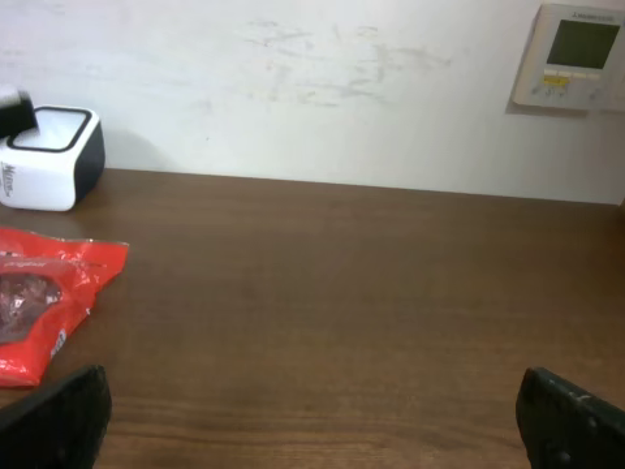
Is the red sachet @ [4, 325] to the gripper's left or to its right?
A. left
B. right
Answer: A.
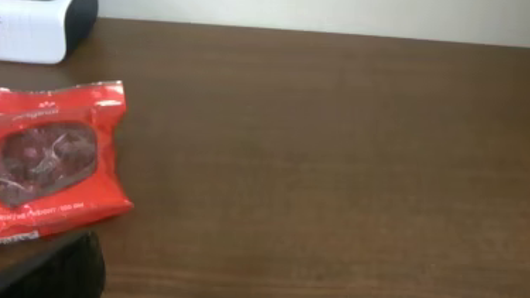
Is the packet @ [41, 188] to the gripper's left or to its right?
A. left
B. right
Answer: A.
